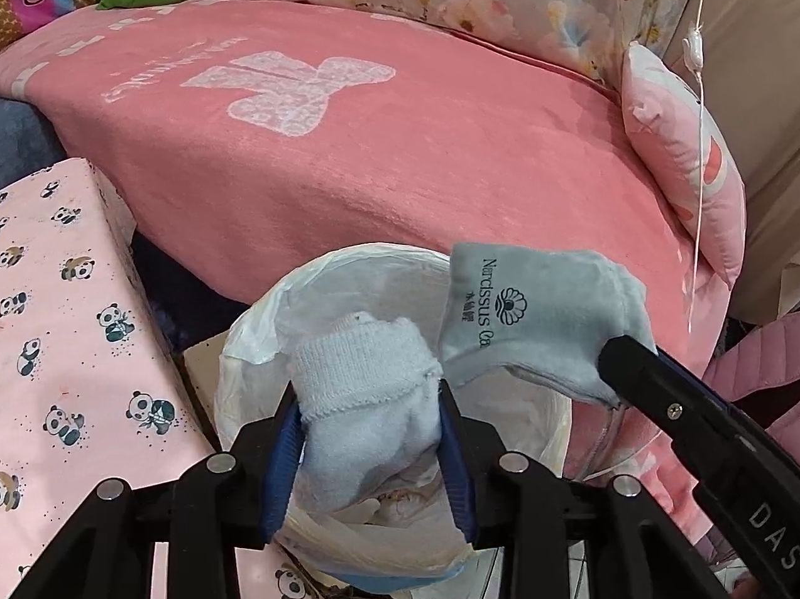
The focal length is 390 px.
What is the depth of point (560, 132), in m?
0.473
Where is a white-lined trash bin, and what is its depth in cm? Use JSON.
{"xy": [259, 332], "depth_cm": 24.6}
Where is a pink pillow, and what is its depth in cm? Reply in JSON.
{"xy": [680, 162], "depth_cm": 40.5}
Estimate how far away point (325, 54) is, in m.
0.524
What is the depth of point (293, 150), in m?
0.345
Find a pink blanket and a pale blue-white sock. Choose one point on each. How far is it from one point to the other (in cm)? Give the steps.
Pink blanket: at (360, 143), depth ≈ 36.8 cm
Pale blue-white sock: at (360, 395), depth ≈ 9.4 cm
Offset in the image plane ≈ 17.4 cm
Depth offset = 36.8 - 9.4 = 27.4 cm
Straight-line distance = √(offset in the image plane² + depth offset²) = √(17.4² + 27.4²) = 32.5 cm
